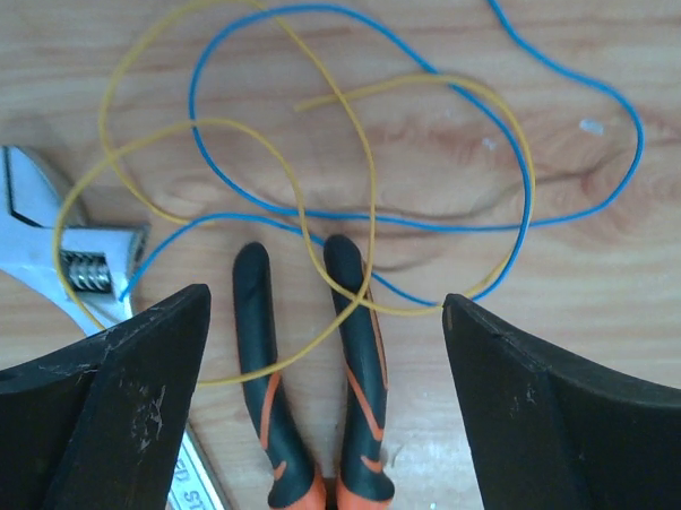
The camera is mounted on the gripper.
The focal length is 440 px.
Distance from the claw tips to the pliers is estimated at 9.6 cm.
